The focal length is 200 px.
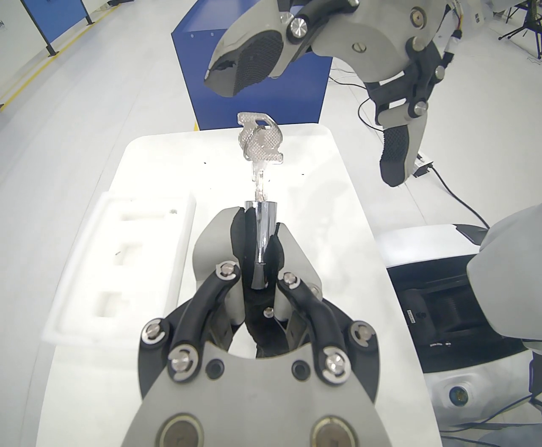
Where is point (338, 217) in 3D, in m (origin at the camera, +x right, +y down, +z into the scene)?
(0.170, -0.021, 0.438)

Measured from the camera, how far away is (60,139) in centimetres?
159.0

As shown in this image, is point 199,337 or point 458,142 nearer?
point 199,337

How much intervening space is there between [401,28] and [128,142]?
1871mm

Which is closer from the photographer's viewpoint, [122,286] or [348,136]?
[122,286]

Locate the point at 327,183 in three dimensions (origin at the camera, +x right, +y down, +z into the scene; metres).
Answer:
(0.165, -0.107, 0.488)

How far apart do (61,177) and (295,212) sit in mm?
1785

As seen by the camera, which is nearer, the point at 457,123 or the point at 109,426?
the point at 109,426

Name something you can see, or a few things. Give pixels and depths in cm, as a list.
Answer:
- silver flat-headed key [261,142]: 12.1 cm
- blue cabinet [217,107]: 61.5 cm
- chrome lock cylinder [263,238]: 11.0 cm

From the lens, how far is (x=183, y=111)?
5.545 feet

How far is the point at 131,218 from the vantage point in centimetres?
41.9

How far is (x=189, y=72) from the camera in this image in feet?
1.757

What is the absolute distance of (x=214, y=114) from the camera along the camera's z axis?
633mm

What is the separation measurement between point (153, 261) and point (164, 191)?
19.9 centimetres

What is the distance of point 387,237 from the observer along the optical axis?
71.8cm

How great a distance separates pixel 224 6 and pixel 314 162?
598 mm

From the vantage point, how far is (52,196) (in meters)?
1.281

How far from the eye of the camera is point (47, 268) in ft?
3.403
